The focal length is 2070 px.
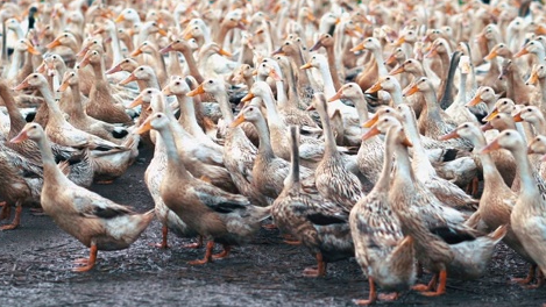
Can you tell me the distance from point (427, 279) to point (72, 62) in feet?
45.0

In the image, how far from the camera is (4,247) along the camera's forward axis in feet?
53.1

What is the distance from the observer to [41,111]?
2047 centimetres

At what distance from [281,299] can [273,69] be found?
24.8 ft

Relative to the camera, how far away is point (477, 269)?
13519 mm

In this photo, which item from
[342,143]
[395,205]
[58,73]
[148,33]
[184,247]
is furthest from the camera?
[148,33]

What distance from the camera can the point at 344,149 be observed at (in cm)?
1811

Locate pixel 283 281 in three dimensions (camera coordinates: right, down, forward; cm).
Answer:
(7, 89, 1436)

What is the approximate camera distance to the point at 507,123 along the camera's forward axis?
51.9ft

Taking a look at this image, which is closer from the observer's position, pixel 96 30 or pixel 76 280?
pixel 76 280

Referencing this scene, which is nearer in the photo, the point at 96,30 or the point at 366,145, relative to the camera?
the point at 366,145

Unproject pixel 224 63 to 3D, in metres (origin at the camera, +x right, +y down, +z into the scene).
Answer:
(-0.64, -1.18, 27.15)

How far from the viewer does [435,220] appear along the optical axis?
13.6 m

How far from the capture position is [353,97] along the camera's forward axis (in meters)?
18.7

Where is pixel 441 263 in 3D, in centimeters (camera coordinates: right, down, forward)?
(110, 72, 1354)

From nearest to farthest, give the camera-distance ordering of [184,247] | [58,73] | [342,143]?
[184,247]
[342,143]
[58,73]

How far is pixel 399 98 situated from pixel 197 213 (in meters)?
4.64

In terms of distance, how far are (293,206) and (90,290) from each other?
154cm

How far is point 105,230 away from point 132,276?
0.41 metres

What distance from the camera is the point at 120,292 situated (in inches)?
548

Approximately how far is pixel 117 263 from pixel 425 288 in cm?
265

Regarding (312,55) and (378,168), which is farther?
(312,55)

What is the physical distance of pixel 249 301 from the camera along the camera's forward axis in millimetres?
13462
